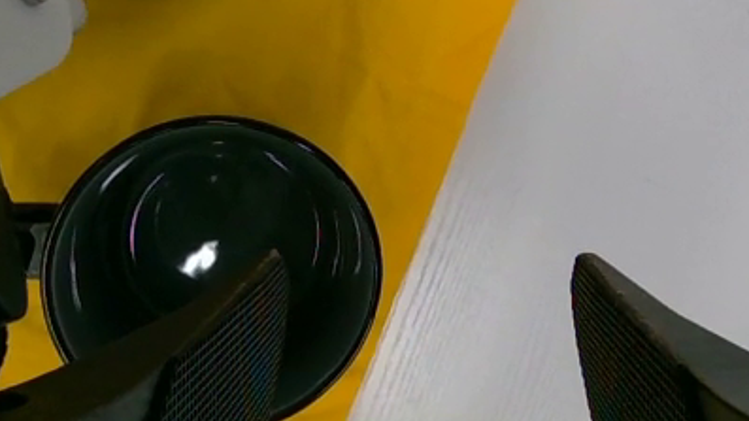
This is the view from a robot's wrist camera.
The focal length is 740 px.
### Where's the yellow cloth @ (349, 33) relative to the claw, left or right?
left

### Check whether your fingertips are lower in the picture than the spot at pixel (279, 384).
no

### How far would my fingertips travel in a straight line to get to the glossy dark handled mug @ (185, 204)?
14.8 cm

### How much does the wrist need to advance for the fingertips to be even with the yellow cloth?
14.7 cm

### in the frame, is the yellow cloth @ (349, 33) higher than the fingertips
yes

